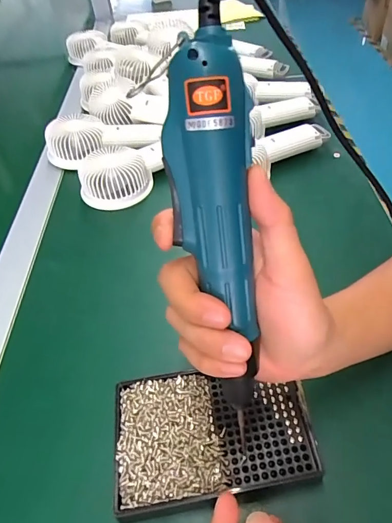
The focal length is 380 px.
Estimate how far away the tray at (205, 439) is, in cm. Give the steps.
Edge pixels: (114, 455), (309, 416)
Actual span parallel to the image plane ≈ 14.2 cm
Apparent span = √((309 − 114)² + (455 − 416)²) = 199 px
Depth = focal length × actual span / apparent span = 380 × 14.2 / 199 = 27.1 cm
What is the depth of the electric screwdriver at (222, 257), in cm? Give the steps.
Edge pixels: (230, 37), (243, 445)
Actual span parallel to the image plane ≈ 23.5 cm
Apparent span = √((243 − 230)² + (445 − 37)²) = 408 px
Depth = focal length × actual span / apparent span = 380 × 23.5 / 408 = 21.9 cm
